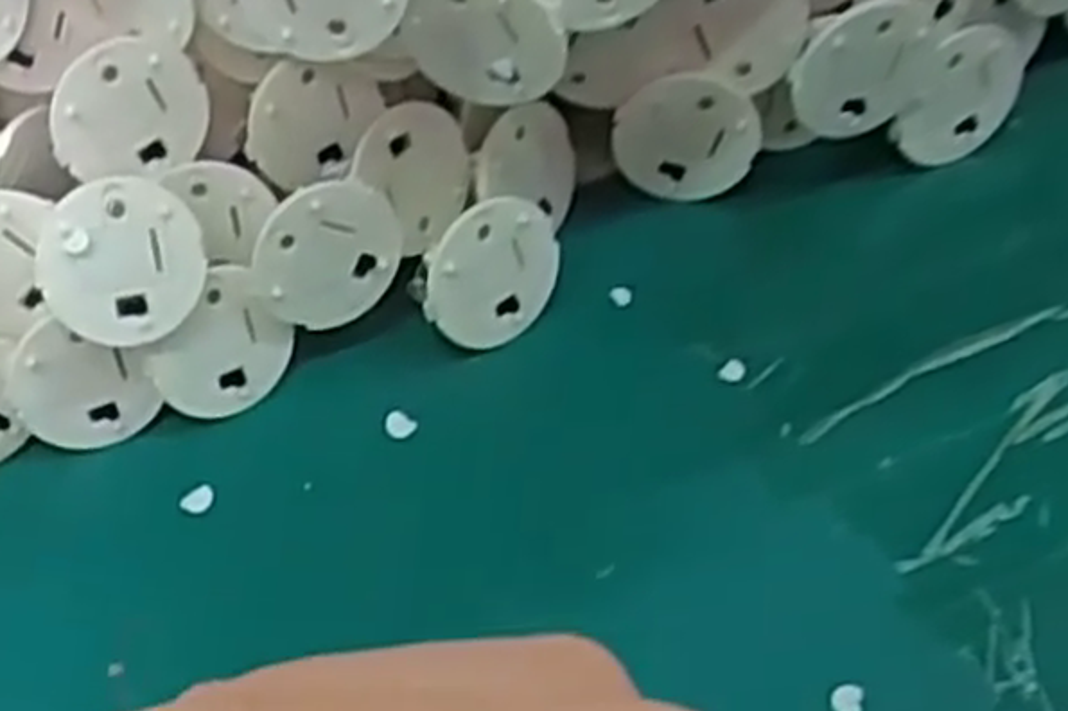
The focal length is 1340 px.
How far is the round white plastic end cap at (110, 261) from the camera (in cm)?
31.5
